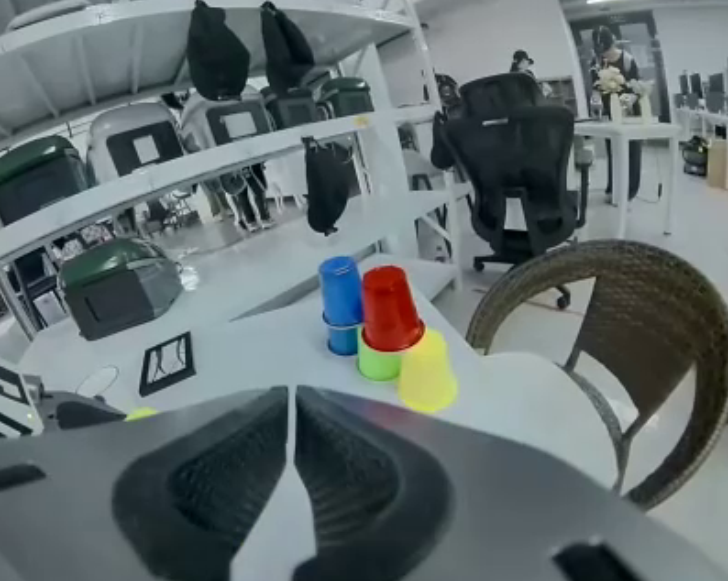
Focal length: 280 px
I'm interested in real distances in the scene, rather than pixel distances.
- Distance (the spot at (512, 219), the spot at (426, 398)): 118.1 centimeters
- the spot at (426, 398) depth from viewpoint: 32.3 centimeters
- camera depth of the spot at (391, 310): 29.6 centimeters
- depth diff the spot at (301, 99) - the spot at (433, 424): 90.1 centimeters
- range to the spot at (369, 74): 139.0 centimeters
- farthest of the spot at (512, 219) and the spot at (371, 294): the spot at (512, 219)
- 3D dist the spot at (371, 294) to the spot at (301, 99): 109.7 centimeters
